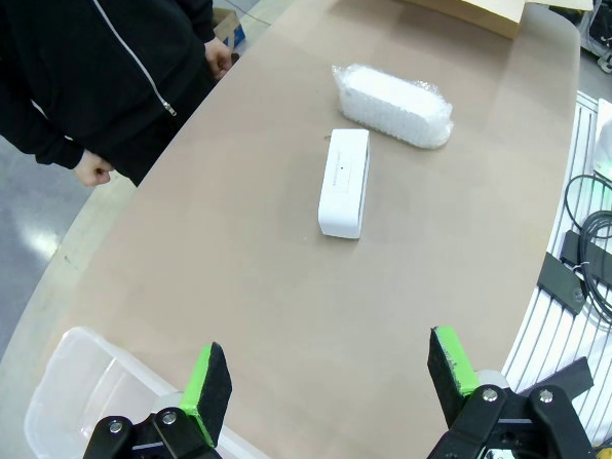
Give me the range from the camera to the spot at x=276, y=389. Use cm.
about 43 centimetres
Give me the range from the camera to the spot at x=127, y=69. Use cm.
about 56 centimetres
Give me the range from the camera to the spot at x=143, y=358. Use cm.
about 46 centimetres
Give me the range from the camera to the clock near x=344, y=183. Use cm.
about 44 centimetres
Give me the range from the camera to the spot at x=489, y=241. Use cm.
about 46 centimetres
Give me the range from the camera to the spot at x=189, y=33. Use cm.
about 64 centimetres
